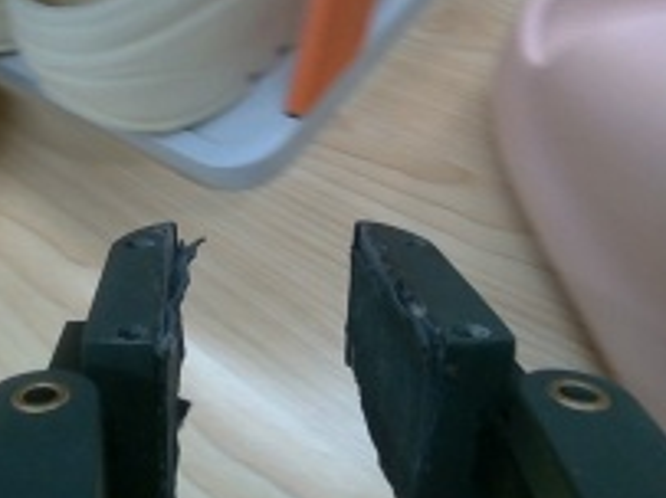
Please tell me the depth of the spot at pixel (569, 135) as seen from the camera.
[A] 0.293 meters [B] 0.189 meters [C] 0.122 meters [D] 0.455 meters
B
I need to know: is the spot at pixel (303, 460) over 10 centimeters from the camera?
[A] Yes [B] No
A
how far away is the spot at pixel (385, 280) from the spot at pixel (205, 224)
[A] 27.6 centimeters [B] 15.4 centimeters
B
